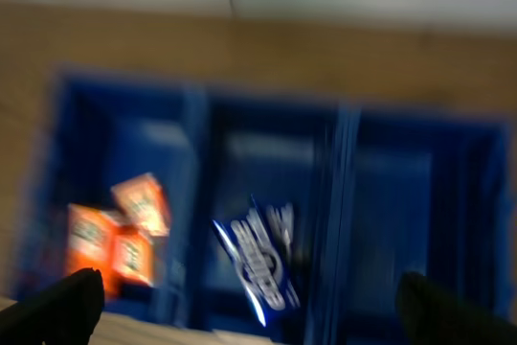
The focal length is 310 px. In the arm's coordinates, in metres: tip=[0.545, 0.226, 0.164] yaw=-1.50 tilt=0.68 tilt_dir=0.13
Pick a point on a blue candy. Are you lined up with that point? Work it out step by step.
Blue candy: pixel (259, 254)
Going straight down, the gripper lands at: (261, 250)
Gap right in the image ~ 0.000 m
Gap up in the image ~ -0.002 m
Image right, in the arm's axes = (cos(yaw), sin(yaw)) = (cos(-1.50), sin(-1.50)) = (0.071, -0.997)
Image up, in the arm's axes = (-sin(yaw), cos(yaw)) = (0.997, 0.071)
Move = gap right * image right + gap up * image up = 0.000 * (0.071, -0.997) + (-0.002) * (0.997, 0.071) = (-0.002, 0.000) m
New position = tip + move = (0.545, 0.226) + (-0.002, 0.000) = (0.543, 0.226) m
Distance to move = sqrt((-0.002)**2 + 0.000**2) = 0.002 m
Lined up (within 0.02 m)? 0.002 < 0.02, so yes
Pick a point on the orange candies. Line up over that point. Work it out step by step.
Orange candies: pixel (117, 235)
Going straight down, the gripper lands at: (261, 250)
Gap right in the image ~ -0.109 m
Gap up in the image ~ 0.007 m
Image right, in the arm's axes = (cos(yaw), sin(yaw)) = (cos(-1.50), sin(-1.50)) = (0.071, -0.997)
Image up, in the arm's axes = (-sin(yaw), cos(yaw)) = (0.997, 0.071)
Move = gap right * image right + gap up * image up = -0.109 * (0.071, -0.997) + 0.007 * (0.997, 0.071) = (-0.001, 0.109) m
New position = tip + move = (0.545, 0.226) + (-0.001, 0.109) = (0.544, 0.335) m
Distance to move = sqrt((-0.001)**2 + 0.109**2) = 0.109 m
Lined up to begin with (within 0.02 m)? 0.109 >= 0.02, so no
